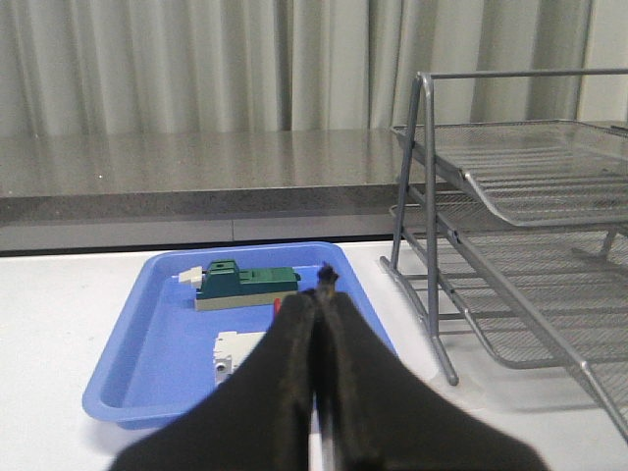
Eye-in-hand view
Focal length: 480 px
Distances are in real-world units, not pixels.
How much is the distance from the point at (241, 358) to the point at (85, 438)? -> around 0.136 m
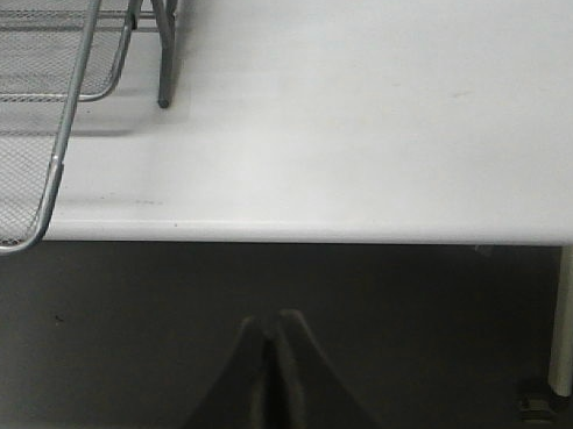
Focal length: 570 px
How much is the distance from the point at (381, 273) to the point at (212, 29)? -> around 0.745 m
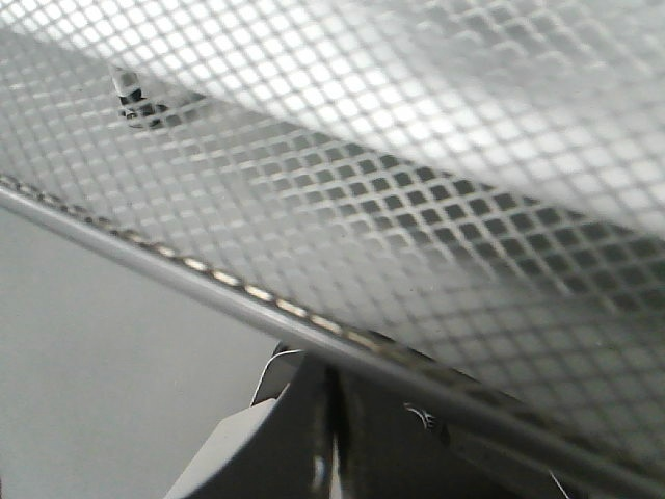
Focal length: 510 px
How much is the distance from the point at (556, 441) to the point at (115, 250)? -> around 0.105 m
